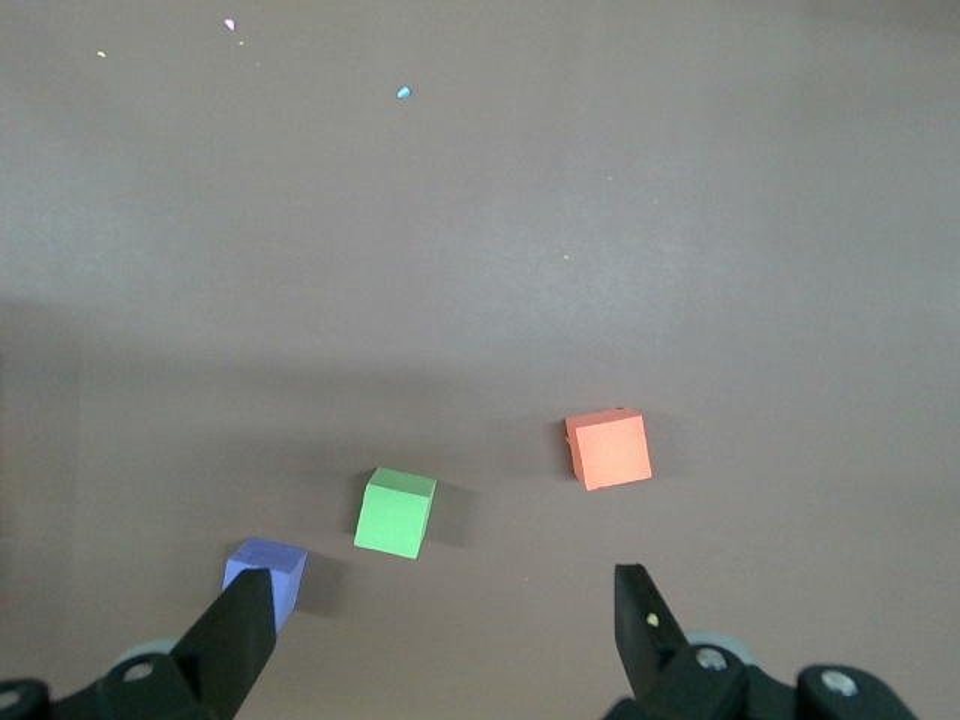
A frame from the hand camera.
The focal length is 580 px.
To fit around the green cube at x=398, y=498, the fingers should spread 2 in.
